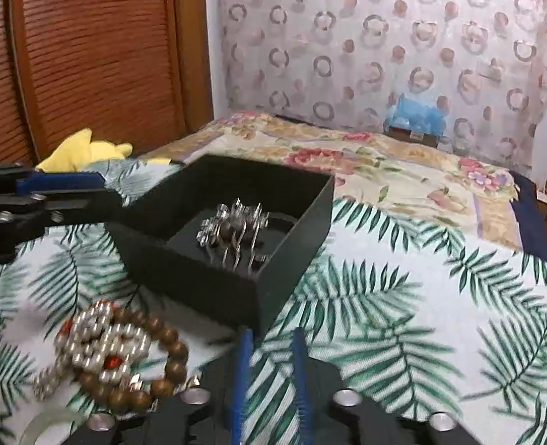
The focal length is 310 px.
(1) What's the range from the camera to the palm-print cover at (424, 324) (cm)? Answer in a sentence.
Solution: The estimated depth of the palm-print cover at (424, 324) from the camera is 18.7 centimeters.
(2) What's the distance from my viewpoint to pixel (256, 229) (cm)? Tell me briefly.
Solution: Pixel (256, 229) appears at a camera distance of 24.8 centimeters.
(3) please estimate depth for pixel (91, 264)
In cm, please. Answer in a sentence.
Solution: The distance from the camera to pixel (91, 264) comes out to 25.1 centimeters.
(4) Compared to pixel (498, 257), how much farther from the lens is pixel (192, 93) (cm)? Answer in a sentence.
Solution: Subtracting the depth of pixel (498, 257) from that of pixel (192, 93) gives 122.6 centimeters.
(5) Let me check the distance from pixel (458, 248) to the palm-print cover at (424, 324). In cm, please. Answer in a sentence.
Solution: The palm-print cover at (424, 324) lies at a distance from pixel (458, 248) of about 10.3 centimeters.
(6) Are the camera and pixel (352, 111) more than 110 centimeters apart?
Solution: yes
